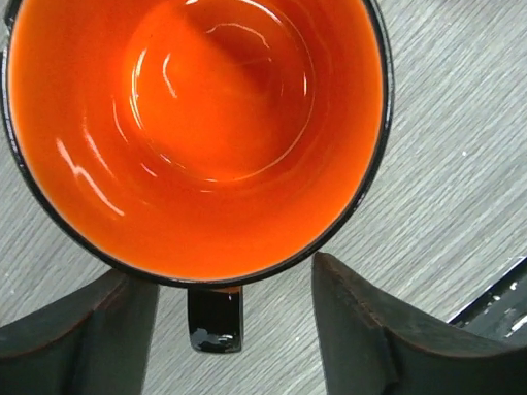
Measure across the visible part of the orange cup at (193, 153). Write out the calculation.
Physical size: about 8.3 cm
Edges: (14, 153), (382, 153)
Apparent size = 382 - 14 = 368 px
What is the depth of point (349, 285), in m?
0.108
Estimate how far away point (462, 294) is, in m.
0.210
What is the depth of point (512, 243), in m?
0.202
